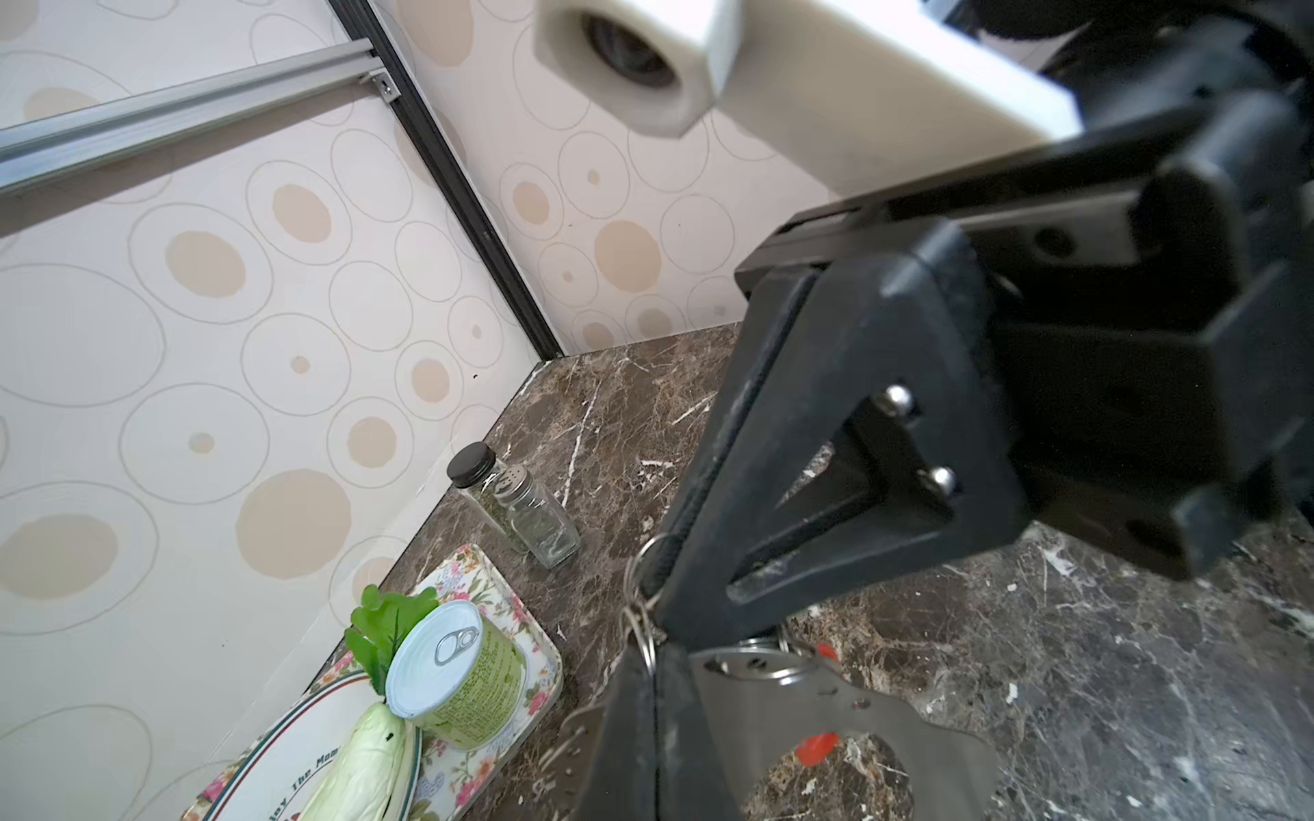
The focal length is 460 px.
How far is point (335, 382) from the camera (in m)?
0.530
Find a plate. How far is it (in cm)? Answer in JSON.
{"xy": [285, 767], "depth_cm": 36.3}
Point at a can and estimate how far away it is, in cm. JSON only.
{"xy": [454, 688], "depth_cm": 29.6}
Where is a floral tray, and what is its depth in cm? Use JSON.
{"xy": [454, 771], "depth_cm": 32.0}
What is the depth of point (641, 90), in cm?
8.2
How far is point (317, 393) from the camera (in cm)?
51.1
